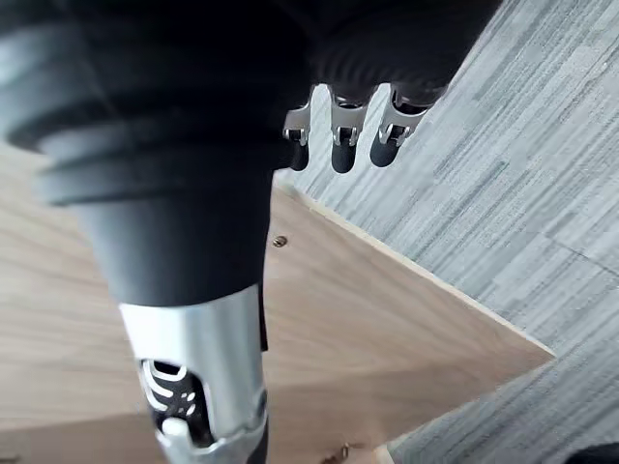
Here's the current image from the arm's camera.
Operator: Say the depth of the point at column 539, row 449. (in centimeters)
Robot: The point at column 539, row 449 sits about 51.7cm away.
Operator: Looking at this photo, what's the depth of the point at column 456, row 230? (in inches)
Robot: The point at column 456, row 230 sits about 30.5in away.
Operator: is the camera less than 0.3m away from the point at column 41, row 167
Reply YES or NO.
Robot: YES
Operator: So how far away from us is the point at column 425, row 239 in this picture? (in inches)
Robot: Maybe 33.0in.
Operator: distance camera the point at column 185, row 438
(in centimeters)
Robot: Roughly 7.1cm.
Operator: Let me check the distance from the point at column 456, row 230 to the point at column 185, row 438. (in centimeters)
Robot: The distance is about 83.4cm.
